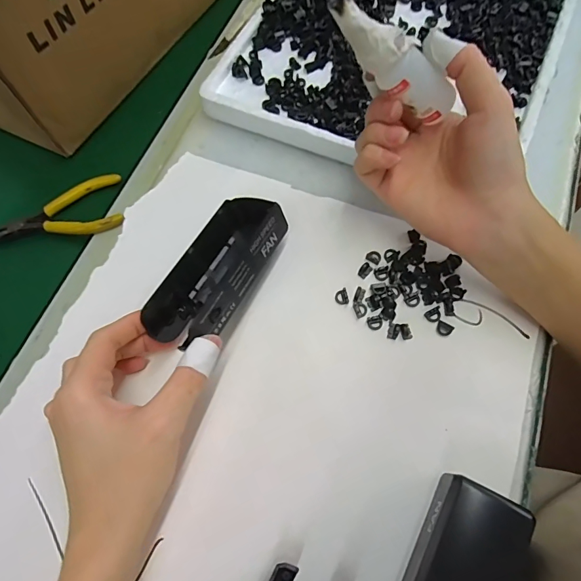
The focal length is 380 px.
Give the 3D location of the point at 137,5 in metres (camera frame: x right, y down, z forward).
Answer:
(-0.123, -0.229, 0.337)

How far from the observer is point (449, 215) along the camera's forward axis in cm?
22.4

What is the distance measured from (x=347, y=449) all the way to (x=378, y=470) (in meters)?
0.022

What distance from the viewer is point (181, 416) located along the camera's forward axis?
0.624ft

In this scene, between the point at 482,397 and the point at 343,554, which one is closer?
the point at 343,554

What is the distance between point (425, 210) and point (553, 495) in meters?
0.293

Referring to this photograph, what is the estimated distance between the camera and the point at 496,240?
0.216 metres

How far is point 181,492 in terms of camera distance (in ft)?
0.704

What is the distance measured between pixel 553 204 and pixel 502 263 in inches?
4.60

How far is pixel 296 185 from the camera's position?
1.006ft

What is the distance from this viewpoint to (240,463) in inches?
8.73

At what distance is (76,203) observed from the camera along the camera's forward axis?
1.063ft

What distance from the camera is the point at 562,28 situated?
340 mm

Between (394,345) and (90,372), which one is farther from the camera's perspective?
(394,345)

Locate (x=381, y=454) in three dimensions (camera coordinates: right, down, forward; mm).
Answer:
(56, 101, 224)

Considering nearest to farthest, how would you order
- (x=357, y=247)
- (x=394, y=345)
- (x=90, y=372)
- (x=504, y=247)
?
(x=90, y=372) < (x=504, y=247) < (x=394, y=345) < (x=357, y=247)

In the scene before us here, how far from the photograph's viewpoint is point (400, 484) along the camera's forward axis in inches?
8.48

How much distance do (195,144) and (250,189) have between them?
6.6 cm

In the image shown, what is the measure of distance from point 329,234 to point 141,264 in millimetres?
141

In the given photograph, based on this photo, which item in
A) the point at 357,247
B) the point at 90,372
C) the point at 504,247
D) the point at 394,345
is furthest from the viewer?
the point at 357,247

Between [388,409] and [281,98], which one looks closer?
[388,409]

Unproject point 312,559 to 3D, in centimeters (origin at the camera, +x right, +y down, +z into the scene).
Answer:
(1.3, 14.8, 19.9)

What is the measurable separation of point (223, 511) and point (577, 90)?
429 mm
